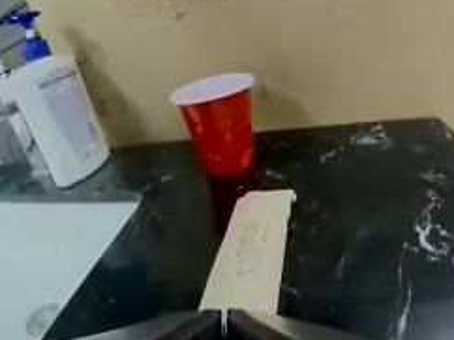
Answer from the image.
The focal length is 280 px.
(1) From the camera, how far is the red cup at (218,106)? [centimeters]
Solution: About 22.2 cm.
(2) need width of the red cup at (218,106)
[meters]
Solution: Around 0.056 m across.
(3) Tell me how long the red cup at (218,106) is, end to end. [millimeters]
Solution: 92 mm end to end.
